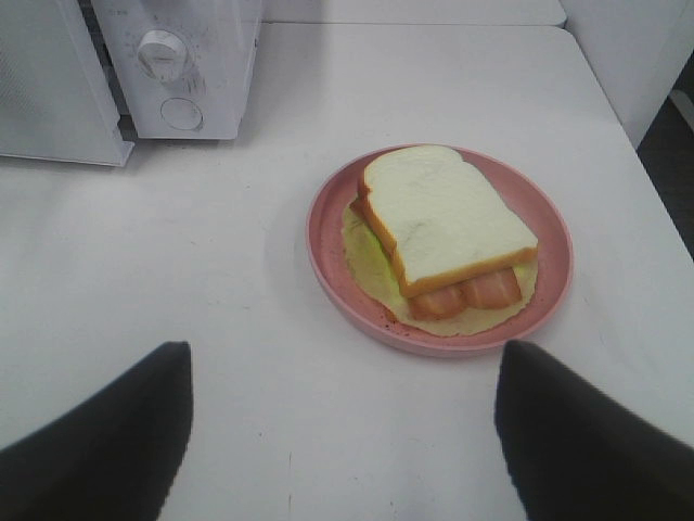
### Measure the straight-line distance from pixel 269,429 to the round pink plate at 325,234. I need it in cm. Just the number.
16.2

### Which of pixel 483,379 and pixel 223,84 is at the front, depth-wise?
pixel 483,379

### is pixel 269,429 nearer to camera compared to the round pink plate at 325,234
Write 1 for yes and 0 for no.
1

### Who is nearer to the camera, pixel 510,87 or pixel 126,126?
pixel 126,126

